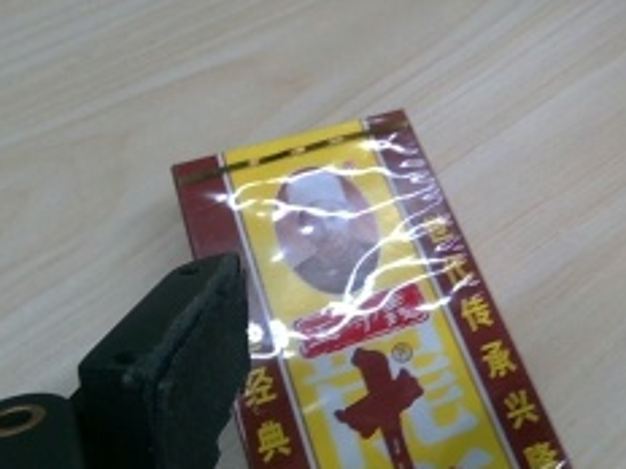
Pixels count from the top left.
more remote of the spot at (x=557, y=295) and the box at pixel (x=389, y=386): The spot at (x=557, y=295).
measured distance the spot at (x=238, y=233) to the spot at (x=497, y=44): 4.6 in.
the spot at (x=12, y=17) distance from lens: 7.9 in.
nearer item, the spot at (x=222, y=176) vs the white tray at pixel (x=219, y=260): White tray not visible.
